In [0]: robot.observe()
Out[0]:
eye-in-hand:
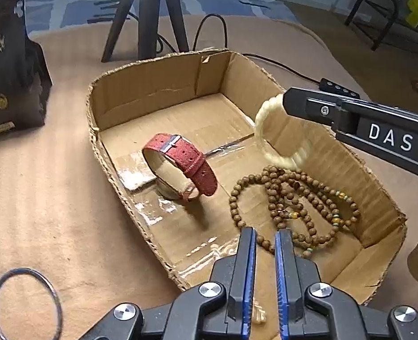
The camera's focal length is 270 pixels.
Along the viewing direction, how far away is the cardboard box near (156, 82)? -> About 26.2 cm
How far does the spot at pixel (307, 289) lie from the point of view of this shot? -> About 7.5 cm
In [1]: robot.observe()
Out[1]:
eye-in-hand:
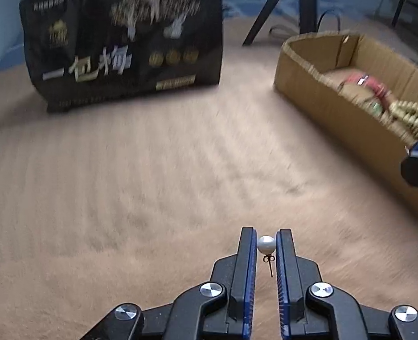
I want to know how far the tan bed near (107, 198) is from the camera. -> About 22.4 cm
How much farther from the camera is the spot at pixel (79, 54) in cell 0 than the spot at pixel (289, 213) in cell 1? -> 11.7 cm
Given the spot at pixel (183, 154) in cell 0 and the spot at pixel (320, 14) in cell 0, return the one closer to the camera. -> The spot at pixel (183, 154) in cell 0
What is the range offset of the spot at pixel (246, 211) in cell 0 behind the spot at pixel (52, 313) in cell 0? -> About 7.2 cm
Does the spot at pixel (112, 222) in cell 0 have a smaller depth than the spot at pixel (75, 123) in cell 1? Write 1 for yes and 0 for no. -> 1
